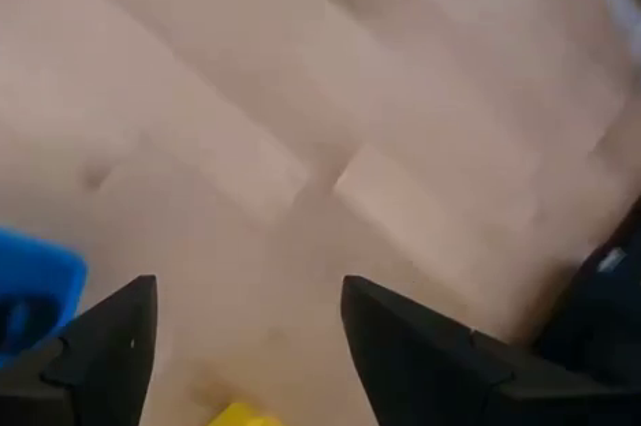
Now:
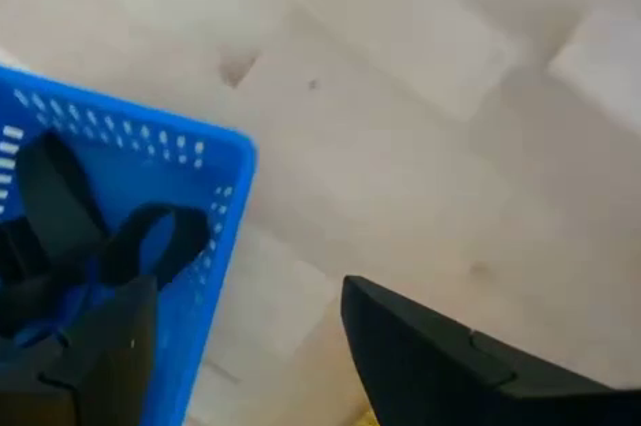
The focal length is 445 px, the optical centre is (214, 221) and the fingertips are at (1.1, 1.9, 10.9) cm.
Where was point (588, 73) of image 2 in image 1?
[362, 193]
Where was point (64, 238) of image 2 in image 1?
out of view
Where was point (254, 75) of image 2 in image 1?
[110, 181]
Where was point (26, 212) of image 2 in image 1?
out of view
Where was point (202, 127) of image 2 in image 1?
[44, 249]
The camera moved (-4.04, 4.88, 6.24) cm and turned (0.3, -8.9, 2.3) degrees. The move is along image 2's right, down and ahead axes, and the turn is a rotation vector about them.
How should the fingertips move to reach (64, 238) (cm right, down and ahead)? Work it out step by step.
Match in image 1: out of view, so can't triangulate
Depth by eye ≈ 18.9 cm
Right of the camera = (x − centre x) × depth / focal length = (64 − 214) × 18.9 / 445 = -6.4 cm
Down from the camera = (y − centre y) × depth / focal length = (238 − 221) × 18.9 / 445 = 0.7 cm
From the fingertips = (right, down, depth) − fingertips = (-6.4, 0.7, 18.9) − (1.1, 1.9, 10.9) = (-7.5, -1.2, 8.0) cm
Between the fingers? no
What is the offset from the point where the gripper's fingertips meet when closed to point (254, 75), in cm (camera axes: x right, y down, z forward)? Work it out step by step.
Match in image 1: (110, 181)
Lens distortion: small
Without the rotation = (110, 181) rotated by (-0.3, 8.9, -2.3) degrees = (179, 187)
Disparity in y = 187 − 75 = 112 px
Pixels from centre = 187 − 221 = -34 px
Depth = (focal length × move down − pixels from centre × move ahead) / disparity = (445 × 4.88 − (-34) × 6.24) / 112 = (2171.6 − (-212.16)) / 112 = 2383.76 / 112 = 21.3 cm
Right of the camera = (x − centre x) × depth / focal length = (254 − 214) × 21.3 / 445 = 1.9 cm
Down from the camera = (y − centre y) × depth / focal length = (75 − 221) × 21.3 / 445 = -7.0 cm
From the fingertips = (right, down, depth) − fingertips = (1.9, -7.0, 21.3) − (1.1, 1.9, 10.9) = (0.8, -8.9, 10.4) cm
Between the fingers? no
